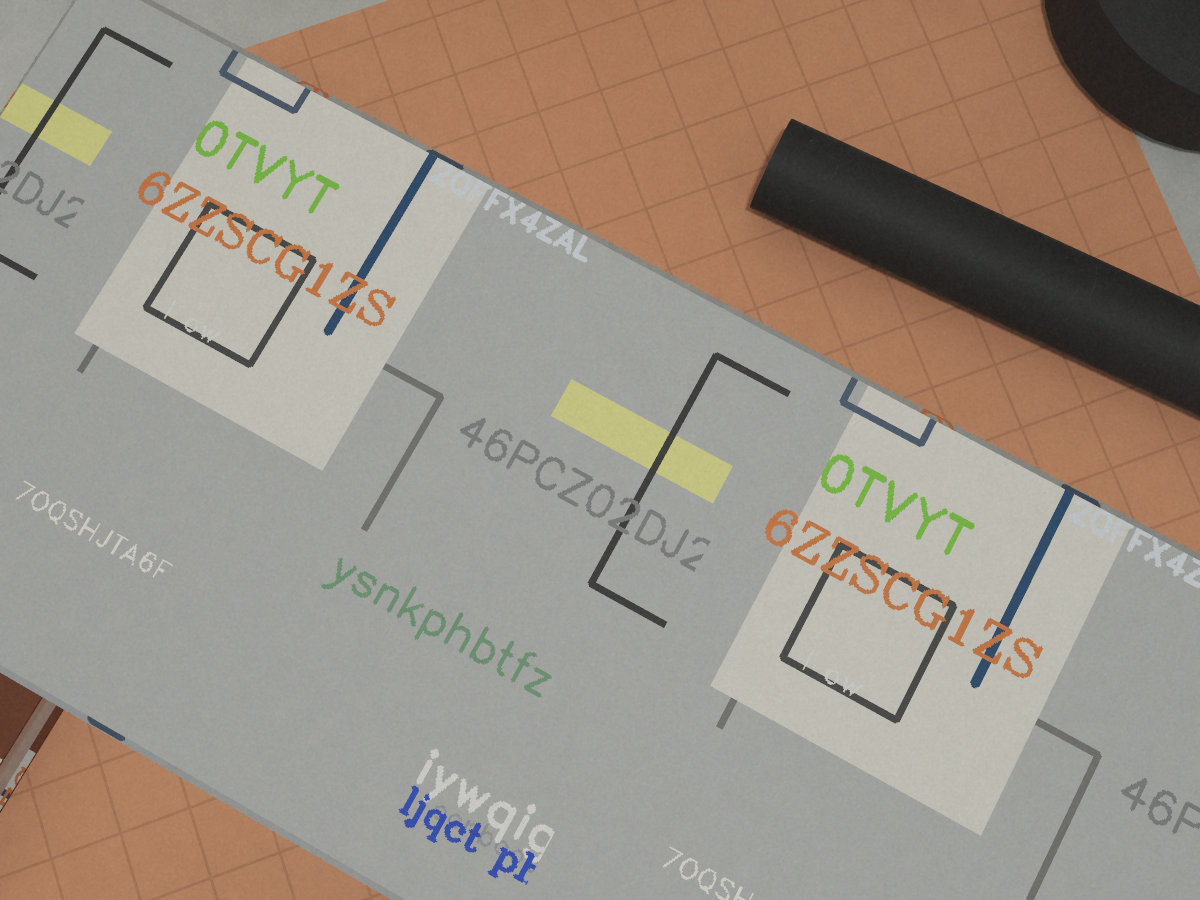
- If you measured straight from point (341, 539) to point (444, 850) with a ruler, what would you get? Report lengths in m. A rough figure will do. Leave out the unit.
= 0.03
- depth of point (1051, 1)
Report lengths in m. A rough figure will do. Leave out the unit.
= 0.34
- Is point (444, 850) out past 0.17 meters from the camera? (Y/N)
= N.
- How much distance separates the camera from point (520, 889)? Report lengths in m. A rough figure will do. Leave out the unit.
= 0.11
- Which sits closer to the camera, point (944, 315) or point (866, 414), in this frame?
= point (866, 414)
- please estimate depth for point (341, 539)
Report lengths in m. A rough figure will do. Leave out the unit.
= 0.11
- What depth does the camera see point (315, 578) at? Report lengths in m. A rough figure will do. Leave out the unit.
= 0.11
